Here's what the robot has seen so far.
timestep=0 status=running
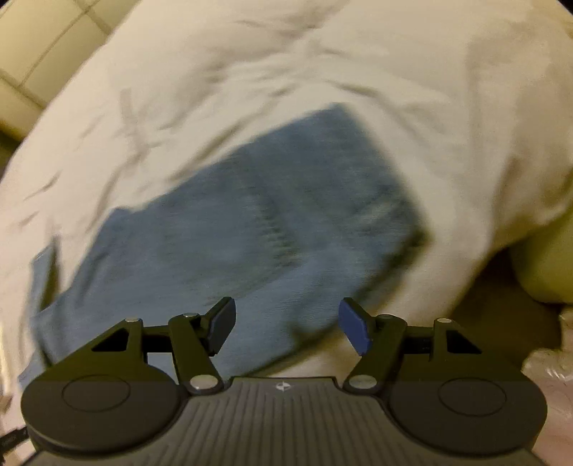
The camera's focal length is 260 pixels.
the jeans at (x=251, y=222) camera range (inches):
9.7
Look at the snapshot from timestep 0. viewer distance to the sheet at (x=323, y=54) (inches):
13.0
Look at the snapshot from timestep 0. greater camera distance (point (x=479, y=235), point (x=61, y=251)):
point (x=61, y=251)
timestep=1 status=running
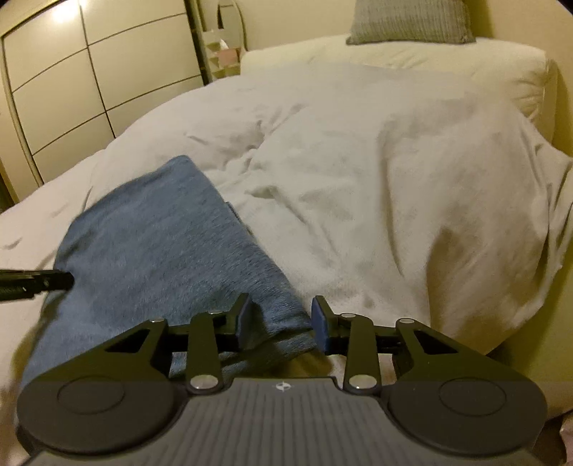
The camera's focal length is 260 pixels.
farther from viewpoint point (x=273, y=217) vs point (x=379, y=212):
point (x=273, y=217)
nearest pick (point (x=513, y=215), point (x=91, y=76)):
point (x=513, y=215)
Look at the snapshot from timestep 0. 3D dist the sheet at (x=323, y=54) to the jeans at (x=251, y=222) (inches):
11.7
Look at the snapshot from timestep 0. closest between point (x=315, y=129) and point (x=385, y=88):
point (x=315, y=129)
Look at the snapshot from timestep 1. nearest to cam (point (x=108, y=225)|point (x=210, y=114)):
point (x=108, y=225)
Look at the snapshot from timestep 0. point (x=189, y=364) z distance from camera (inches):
2.5
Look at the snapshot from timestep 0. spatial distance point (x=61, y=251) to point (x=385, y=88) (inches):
26.0
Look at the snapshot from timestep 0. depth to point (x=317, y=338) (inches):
8.8
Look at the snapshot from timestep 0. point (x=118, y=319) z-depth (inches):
11.7
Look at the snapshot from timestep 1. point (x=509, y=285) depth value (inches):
8.8
